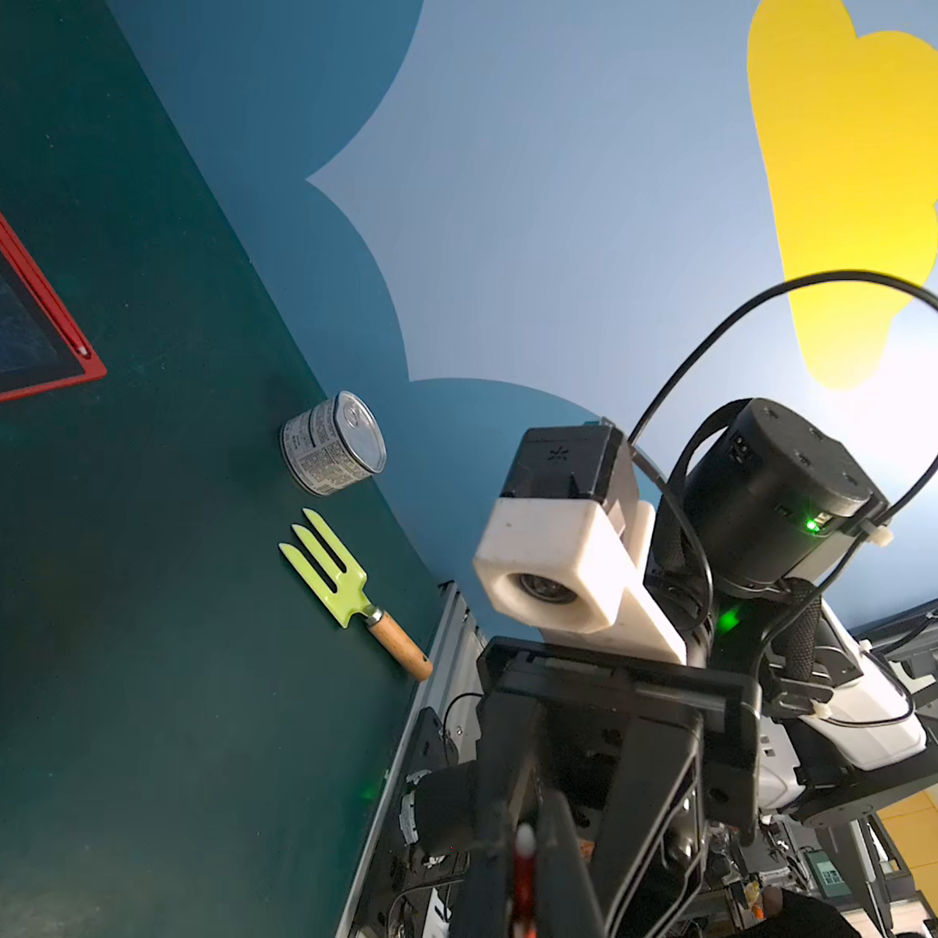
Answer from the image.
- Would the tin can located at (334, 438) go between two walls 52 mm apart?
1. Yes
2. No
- 2
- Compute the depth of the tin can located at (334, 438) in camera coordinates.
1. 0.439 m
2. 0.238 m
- 1
